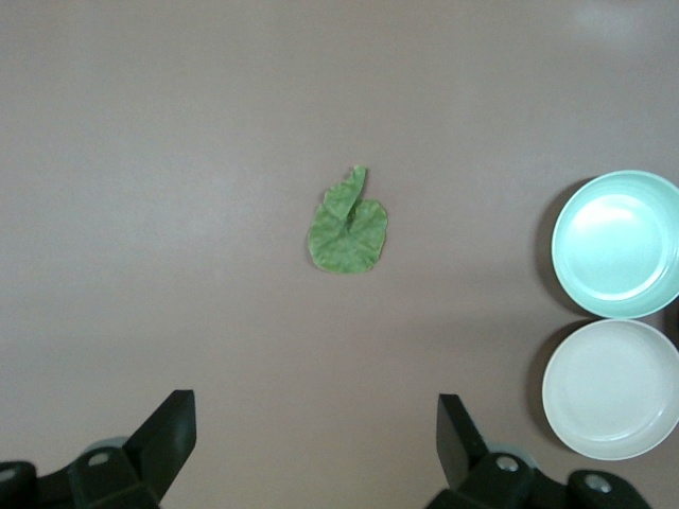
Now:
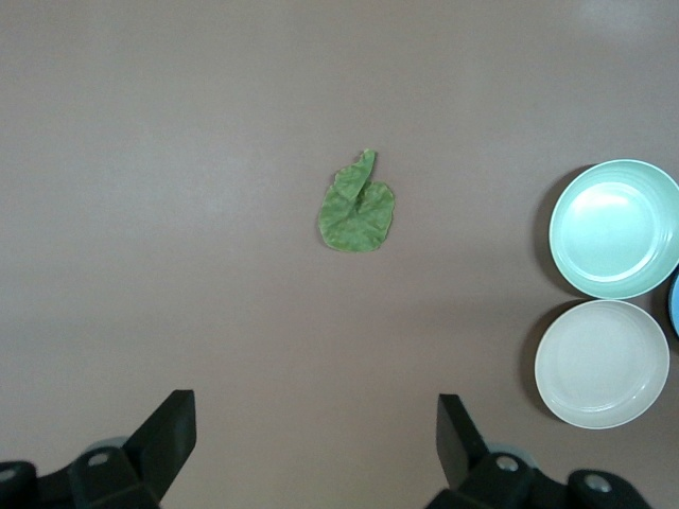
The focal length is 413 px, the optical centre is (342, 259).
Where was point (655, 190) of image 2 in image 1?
[661, 202]
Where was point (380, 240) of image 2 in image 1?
[373, 260]
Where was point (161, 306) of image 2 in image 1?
[143, 334]
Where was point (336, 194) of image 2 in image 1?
[326, 213]
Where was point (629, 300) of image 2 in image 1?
[640, 319]
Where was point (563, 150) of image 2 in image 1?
[563, 162]
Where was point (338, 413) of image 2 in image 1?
[333, 446]
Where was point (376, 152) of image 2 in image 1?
[366, 168]
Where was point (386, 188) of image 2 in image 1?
[378, 205]
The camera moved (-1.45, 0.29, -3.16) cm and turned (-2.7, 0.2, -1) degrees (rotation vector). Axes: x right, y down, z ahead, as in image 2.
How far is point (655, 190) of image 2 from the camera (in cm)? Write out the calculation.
In image 1: (661, 202)
Lens distortion: small
Without the rotation = (661, 202) rotated by (2.7, -0.2, 1) degrees = (662, 188)
Disparity in x = 662 - 655 = 7 px, too small to triangulate
Estimated depth ≈ 58.2 cm
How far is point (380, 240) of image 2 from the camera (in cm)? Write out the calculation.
In image 1: (373, 260)
Lens distortion: small
Without the rotation = (373, 260) rotated by (2.7, -0.2, 1) degrees = (372, 241)
Disparity in x = 372 - 380 = -8 px, too small to triangulate
Estimated depth ≈ 59.6 cm
